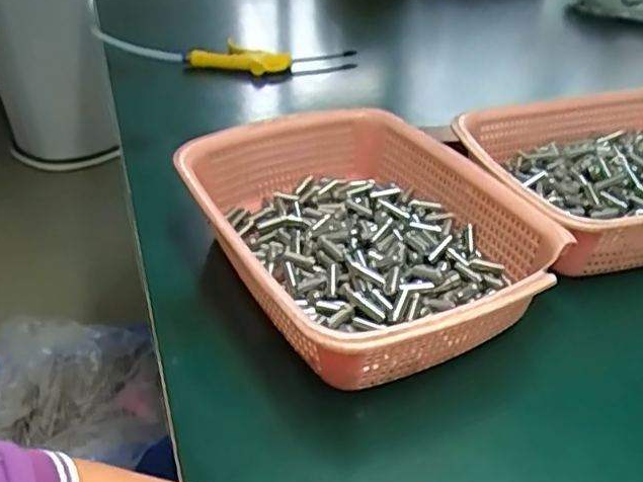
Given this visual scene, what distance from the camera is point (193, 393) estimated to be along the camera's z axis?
41.4cm

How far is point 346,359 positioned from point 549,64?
1.07 metres

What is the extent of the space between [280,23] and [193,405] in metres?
1.14

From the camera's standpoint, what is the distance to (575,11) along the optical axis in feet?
3.74

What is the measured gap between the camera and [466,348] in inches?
16.52

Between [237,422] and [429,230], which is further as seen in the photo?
[429,230]

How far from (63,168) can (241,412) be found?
6.809ft

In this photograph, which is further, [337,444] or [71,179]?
[71,179]

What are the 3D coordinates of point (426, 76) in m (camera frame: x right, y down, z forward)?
(0.214, -0.333, 1.248)

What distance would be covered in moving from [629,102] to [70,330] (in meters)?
1.00

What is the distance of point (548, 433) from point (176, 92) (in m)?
0.82

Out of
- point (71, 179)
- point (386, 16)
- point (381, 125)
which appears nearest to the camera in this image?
point (381, 125)

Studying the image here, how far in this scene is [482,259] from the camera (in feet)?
1.58

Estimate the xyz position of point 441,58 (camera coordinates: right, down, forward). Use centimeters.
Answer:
(24.1, -36.3, 122.6)

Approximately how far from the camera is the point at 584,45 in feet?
3.92

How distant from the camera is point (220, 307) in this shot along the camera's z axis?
47.2 cm

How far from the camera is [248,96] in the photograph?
0.87 m

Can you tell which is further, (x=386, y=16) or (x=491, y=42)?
(x=386, y=16)

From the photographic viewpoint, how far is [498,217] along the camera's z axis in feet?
1.60

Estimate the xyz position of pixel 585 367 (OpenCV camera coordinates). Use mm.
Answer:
(182, 87, 410)

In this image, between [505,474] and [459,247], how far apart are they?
0.19 m

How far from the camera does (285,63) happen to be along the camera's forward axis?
89.9cm

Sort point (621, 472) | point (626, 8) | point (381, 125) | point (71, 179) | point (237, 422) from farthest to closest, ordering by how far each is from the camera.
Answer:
point (71, 179)
point (626, 8)
point (381, 125)
point (237, 422)
point (621, 472)
